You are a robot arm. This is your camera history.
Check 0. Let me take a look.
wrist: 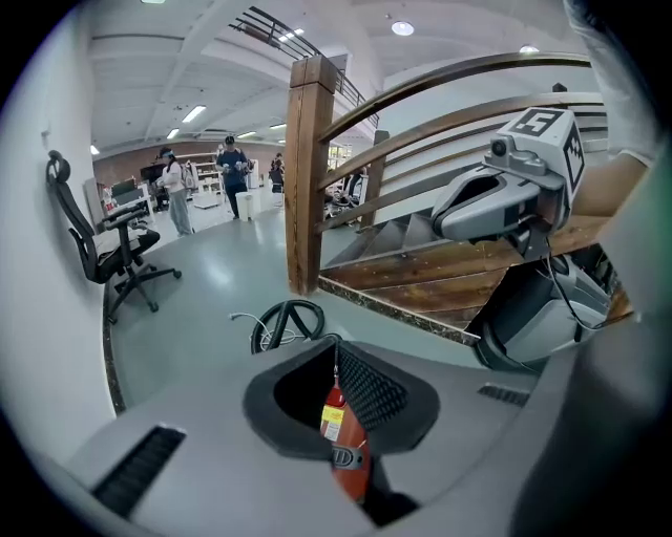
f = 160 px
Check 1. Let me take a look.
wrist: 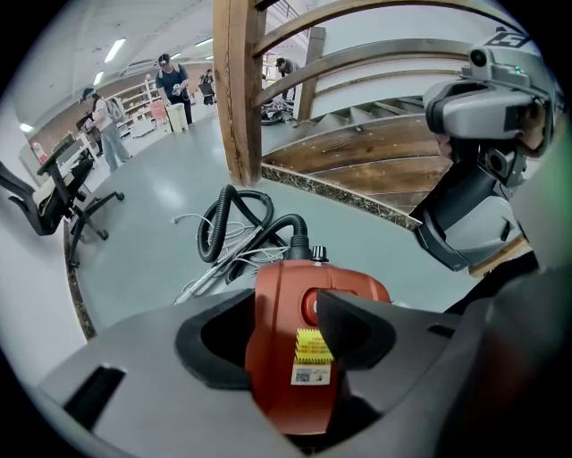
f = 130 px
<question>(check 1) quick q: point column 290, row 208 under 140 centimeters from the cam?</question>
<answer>Yes.</answer>
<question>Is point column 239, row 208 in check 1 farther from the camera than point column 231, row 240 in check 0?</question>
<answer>No.</answer>
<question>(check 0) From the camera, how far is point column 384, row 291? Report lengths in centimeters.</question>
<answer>90 centimeters.</answer>
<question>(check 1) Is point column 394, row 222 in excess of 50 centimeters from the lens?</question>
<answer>Yes.</answer>
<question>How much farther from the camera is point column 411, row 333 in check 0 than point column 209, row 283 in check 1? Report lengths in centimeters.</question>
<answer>38 centimeters.</answer>
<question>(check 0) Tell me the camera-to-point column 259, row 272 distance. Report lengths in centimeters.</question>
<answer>121 centimeters.</answer>
